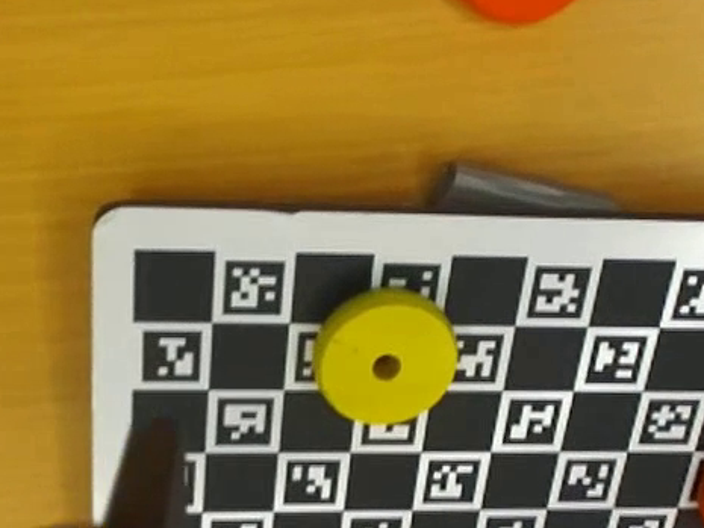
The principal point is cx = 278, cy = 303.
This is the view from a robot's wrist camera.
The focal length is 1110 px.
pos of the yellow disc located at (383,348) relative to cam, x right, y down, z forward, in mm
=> (27, 11, 281)
